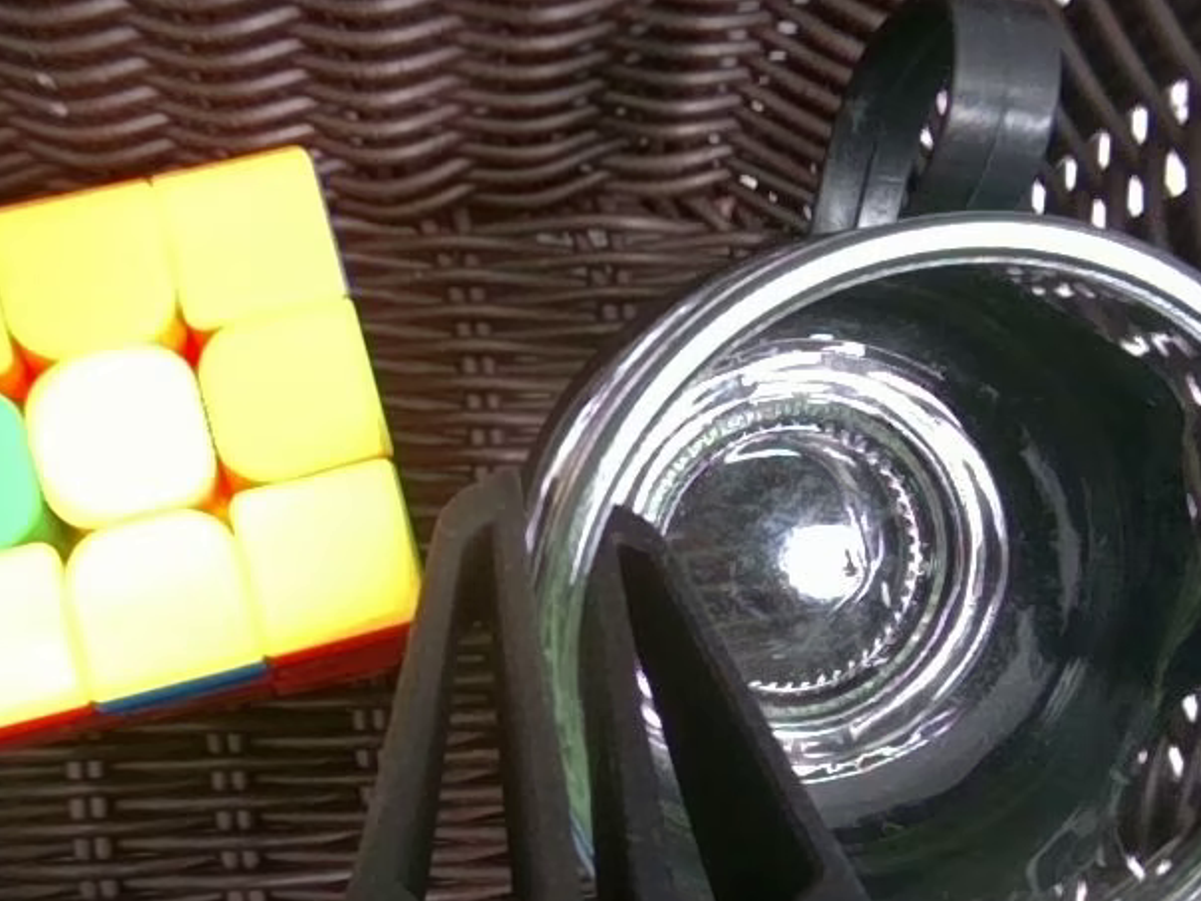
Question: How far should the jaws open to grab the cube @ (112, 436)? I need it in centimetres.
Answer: 1.8 centimeters

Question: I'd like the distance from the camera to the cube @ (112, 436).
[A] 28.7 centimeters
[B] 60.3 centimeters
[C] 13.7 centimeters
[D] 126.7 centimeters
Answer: [C]

